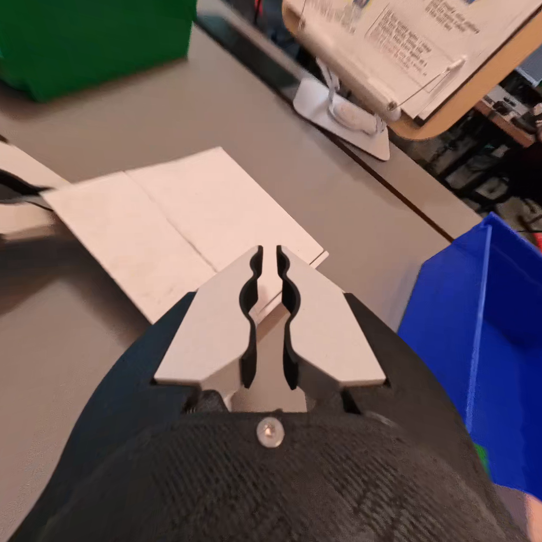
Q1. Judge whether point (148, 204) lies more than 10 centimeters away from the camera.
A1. yes

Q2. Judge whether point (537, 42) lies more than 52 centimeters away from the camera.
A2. no

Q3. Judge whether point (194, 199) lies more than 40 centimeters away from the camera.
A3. no

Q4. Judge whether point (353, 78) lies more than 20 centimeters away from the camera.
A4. yes

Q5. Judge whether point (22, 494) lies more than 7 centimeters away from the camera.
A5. yes

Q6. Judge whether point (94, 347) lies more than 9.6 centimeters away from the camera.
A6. yes

